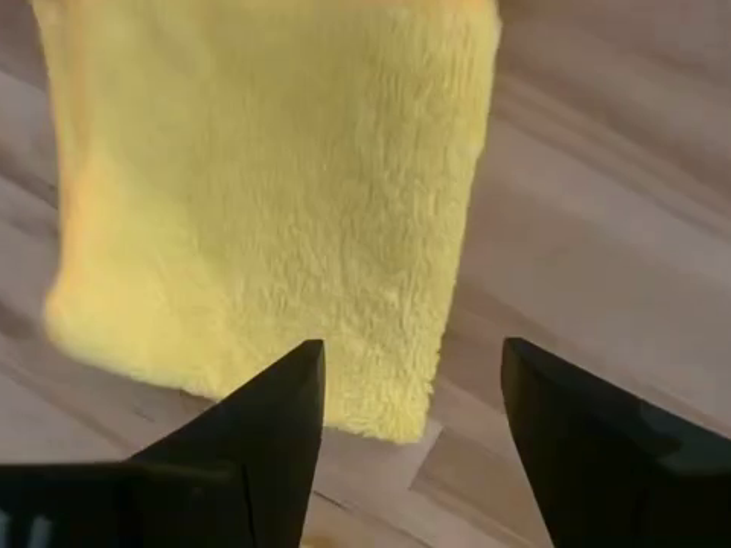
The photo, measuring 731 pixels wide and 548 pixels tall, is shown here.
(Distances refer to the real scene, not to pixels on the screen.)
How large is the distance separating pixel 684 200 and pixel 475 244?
63 millimetres

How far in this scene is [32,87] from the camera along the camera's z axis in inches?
8.06

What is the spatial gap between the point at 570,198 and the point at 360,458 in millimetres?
125

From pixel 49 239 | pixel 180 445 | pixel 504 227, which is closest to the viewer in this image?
pixel 180 445

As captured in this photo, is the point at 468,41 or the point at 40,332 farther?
the point at 40,332

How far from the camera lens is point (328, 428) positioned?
0.198 metres

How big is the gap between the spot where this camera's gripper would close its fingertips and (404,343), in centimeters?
6.6

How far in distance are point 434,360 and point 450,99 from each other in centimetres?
8.8

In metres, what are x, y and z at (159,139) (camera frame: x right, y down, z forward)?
(-0.074, -0.049, 0.179)

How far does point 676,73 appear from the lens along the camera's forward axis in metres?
0.140

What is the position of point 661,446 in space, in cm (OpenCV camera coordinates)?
(3.6, 2.1, 6.0)

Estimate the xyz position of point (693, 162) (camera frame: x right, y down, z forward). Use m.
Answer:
(0.097, -0.033, 0.143)

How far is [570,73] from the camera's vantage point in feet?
0.486

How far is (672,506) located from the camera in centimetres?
5.4

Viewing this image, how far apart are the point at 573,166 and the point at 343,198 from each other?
74 mm

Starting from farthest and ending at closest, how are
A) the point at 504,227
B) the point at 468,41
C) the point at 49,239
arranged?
1. the point at 49,239
2. the point at 504,227
3. the point at 468,41

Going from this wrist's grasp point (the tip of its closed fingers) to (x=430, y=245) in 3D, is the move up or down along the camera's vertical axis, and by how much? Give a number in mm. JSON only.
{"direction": "up", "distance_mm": 28}

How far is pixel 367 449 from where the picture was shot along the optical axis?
0.194 meters

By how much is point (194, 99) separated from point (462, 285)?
0.113 metres

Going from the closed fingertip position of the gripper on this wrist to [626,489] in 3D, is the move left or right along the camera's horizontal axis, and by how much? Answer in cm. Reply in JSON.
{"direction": "right", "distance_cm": 2.1}

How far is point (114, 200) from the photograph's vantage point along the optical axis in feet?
0.610

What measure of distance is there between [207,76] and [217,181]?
35 millimetres

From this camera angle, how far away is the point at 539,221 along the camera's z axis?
159mm

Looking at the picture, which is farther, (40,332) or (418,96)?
(40,332)

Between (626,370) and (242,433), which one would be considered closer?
(242,433)

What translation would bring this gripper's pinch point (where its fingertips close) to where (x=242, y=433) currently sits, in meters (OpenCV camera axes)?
(-0.028, 0.002, -0.044)

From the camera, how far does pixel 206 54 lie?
0.165 metres
